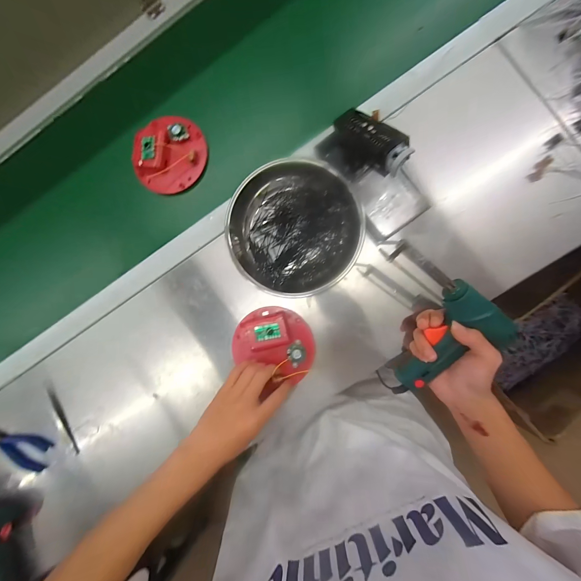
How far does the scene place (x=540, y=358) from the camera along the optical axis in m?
0.882

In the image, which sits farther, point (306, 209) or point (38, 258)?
point (38, 258)

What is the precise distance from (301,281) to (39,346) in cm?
45.5

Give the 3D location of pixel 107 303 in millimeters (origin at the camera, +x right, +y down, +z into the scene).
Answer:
(-314, 22, 442)

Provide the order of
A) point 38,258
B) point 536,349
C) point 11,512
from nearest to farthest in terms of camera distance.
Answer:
point 11,512 → point 536,349 → point 38,258

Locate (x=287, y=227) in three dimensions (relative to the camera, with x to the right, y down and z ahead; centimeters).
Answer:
(-0.5, -9.4, 38.8)

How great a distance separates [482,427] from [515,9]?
566mm

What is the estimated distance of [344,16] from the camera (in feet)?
2.456

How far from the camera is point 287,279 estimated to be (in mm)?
389

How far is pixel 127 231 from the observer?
118.2 cm

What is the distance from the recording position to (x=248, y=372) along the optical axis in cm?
34.5

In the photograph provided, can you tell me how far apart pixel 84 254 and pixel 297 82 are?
3.588 ft

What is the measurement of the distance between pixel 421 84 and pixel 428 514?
0.519 meters

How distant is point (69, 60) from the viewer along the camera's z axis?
59.4 cm

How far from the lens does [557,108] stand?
0.351 metres

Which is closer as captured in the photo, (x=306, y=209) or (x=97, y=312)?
(x=306, y=209)

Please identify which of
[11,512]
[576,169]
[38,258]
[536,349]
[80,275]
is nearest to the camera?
[576,169]

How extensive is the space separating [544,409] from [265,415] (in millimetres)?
910

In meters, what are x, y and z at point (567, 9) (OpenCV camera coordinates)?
(0.372, -0.377, 0.347)

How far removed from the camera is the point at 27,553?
0.429 m

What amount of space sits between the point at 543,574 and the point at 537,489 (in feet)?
0.518

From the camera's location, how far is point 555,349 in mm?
880
